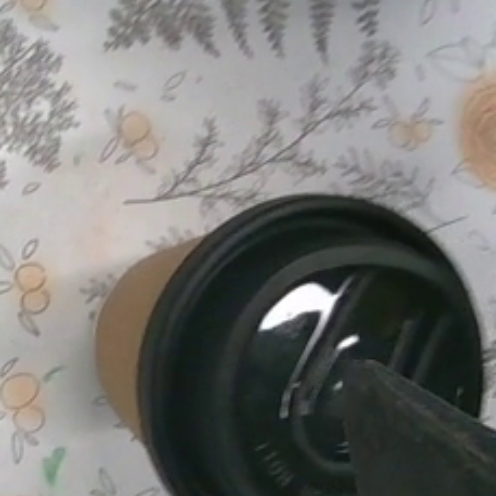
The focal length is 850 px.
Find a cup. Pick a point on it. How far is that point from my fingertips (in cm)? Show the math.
Where the fingertips would meet: pixel (126, 379), depth ~ 14.9 cm
Cup: pixel (230, 332), depth ~ 18.2 cm
Ahead = object depth - fingertip depth = 18.2 - 14.9 = 3.3 cm
Right of the fingertips ~ 2.2 cm
Down from the fingertips ~ -0.6 cm
Distance = sqrt(ahead**2 + right**2 + down**2) = sqrt(3.3**2 + 2.2**2 + (-0.6)**2) = 4.0 cm
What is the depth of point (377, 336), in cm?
19.1
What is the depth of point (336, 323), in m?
0.187
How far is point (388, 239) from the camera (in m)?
0.200
